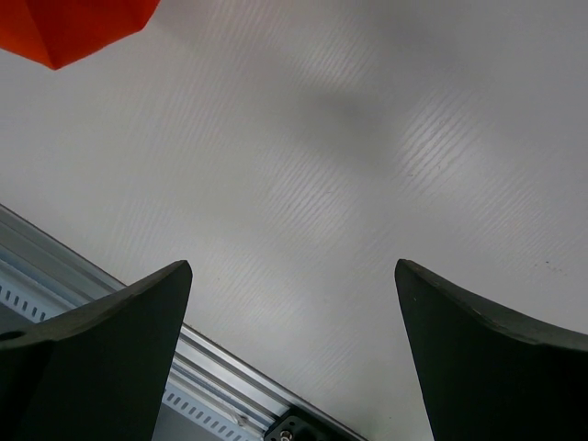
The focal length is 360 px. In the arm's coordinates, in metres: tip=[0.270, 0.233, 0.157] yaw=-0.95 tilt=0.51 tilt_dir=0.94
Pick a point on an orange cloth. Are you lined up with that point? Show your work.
Orange cloth: at (53, 32)
Going straight down, the gripper lands at: (326, 177)
Gap right in the picture ~ -0.095 m
Gap up in the picture ~ 0.090 m
Picture right, in the arm's axes = (cos(yaw), sin(yaw)) = (cos(-0.95), sin(-0.95)) = (0.582, -0.813)
Picture up, in the arm's axes = (-sin(yaw), cos(yaw)) = (0.813, 0.582)
Move = gap right * picture right + gap up * picture up = -0.095 * (0.582, -0.813) + 0.090 * (0.813, 0.582) = (0.018, 0.130) m
New position = tip + move = (0.270, 0.233) + (0.018, 0.130) = (0.288, 0.363) m
Length of the move = sqrt(0.018**2 + 0.130**2) = 0.131 m
Lined up (within 0.02 m)? 0.131 >= 0.02, so no
